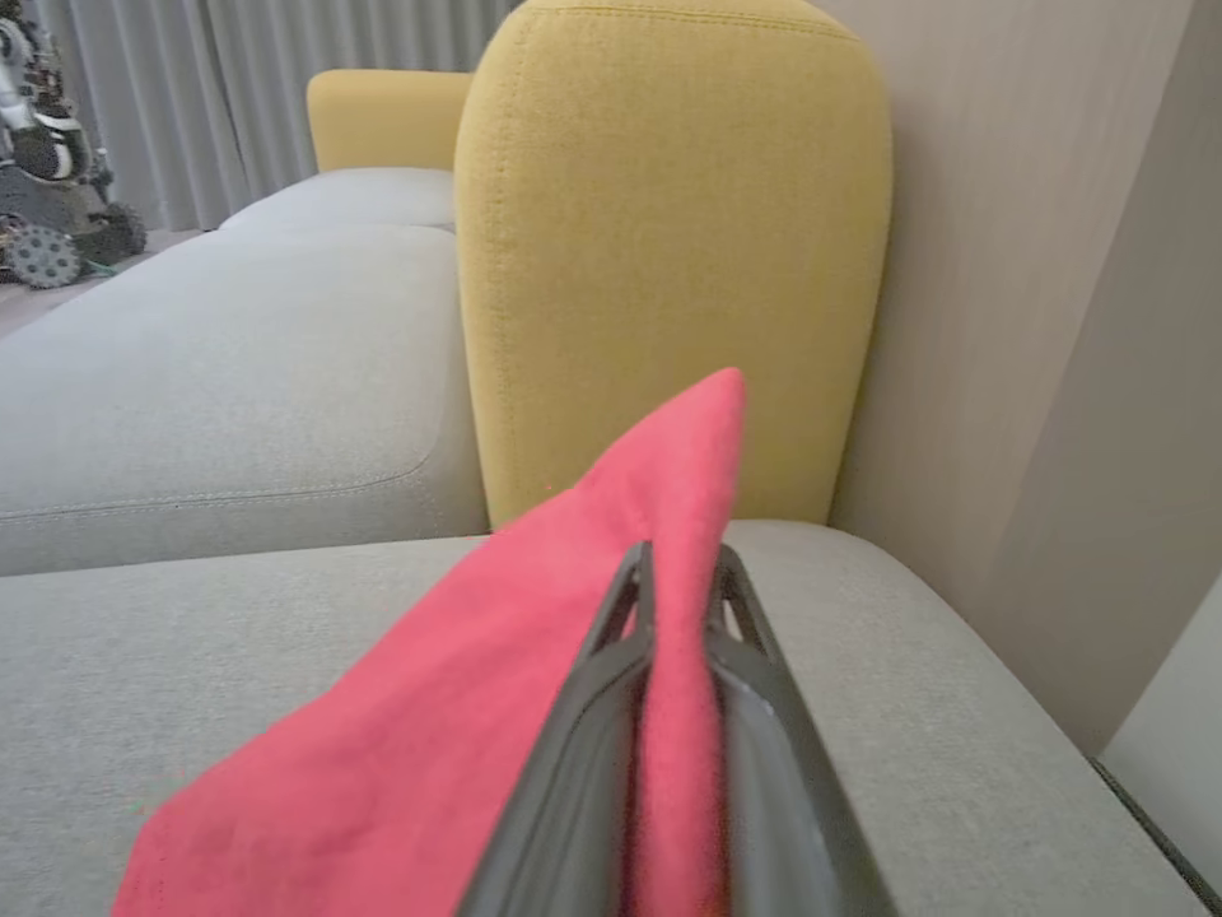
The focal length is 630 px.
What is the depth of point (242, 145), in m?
2.849
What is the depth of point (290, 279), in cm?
88.5
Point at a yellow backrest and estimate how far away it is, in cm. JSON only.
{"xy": [676, 167], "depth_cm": 39.1}
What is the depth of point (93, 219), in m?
2.243
